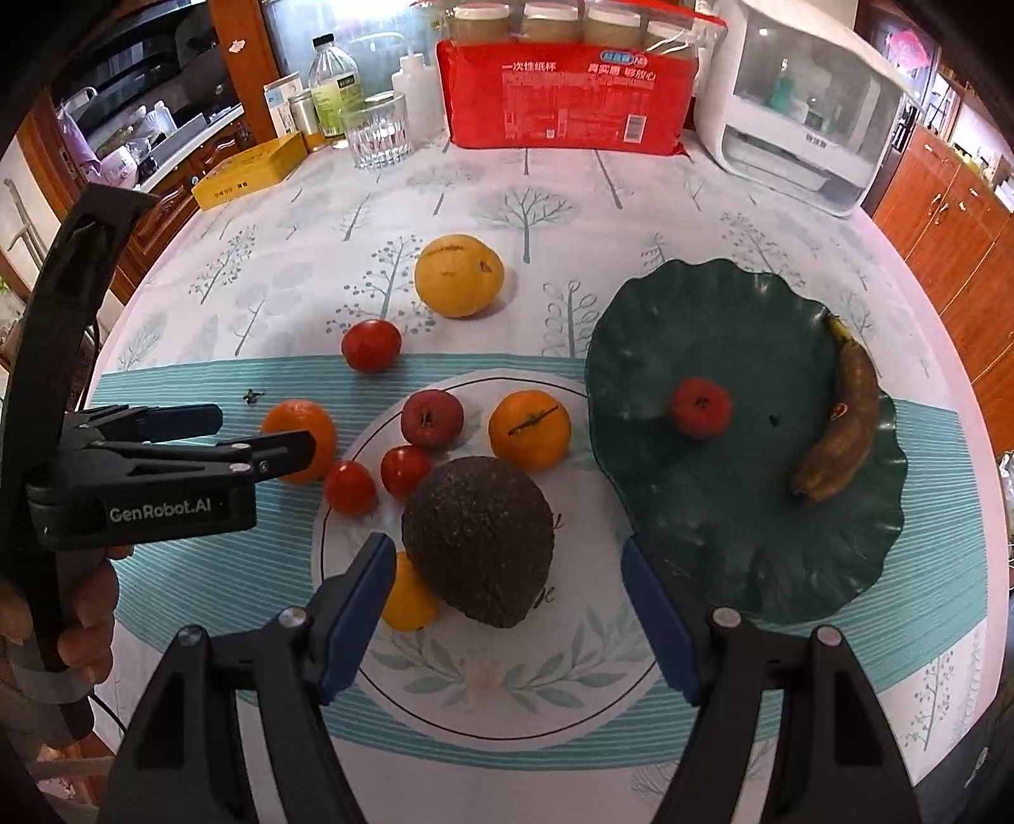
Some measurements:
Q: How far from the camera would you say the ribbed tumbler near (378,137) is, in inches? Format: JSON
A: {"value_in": 13.3}
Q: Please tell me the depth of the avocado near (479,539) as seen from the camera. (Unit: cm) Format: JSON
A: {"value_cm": 13.5}
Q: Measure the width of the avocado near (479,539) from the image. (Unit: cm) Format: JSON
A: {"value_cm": 6.3}
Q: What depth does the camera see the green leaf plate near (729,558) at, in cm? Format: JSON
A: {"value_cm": 15.9}
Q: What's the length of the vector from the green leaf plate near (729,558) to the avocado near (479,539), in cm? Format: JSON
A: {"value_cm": 12.2}
